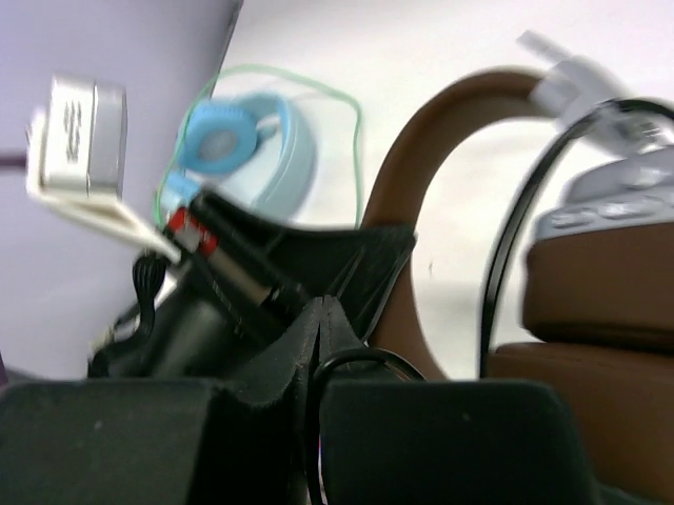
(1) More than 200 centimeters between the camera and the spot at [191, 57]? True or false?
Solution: false
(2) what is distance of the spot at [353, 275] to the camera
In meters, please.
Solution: The depth is 0.205 meters.
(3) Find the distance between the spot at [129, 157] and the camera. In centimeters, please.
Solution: Close to 63.6 centimeters.
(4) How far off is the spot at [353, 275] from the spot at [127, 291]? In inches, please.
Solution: It's about 21.7 inches.
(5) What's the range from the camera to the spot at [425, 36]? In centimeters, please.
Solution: It's about 45.3 centimeters away.
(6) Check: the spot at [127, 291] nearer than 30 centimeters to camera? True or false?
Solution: false
